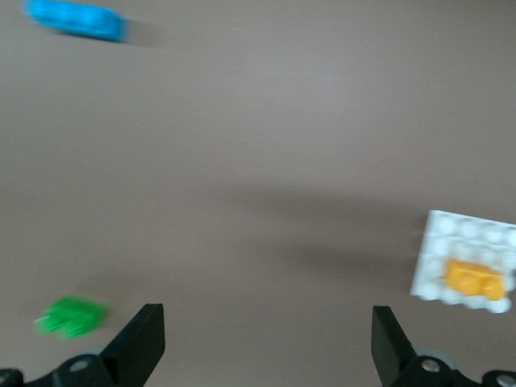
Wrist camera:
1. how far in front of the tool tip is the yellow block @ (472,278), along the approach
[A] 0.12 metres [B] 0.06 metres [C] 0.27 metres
[C] 0.27 metres
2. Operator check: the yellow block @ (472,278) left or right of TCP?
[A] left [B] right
[B] right
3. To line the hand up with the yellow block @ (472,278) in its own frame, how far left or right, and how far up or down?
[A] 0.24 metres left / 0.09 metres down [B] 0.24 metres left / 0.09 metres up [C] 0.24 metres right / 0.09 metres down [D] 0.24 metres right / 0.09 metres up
[C] 0.24 metres right / 0.09 metres down
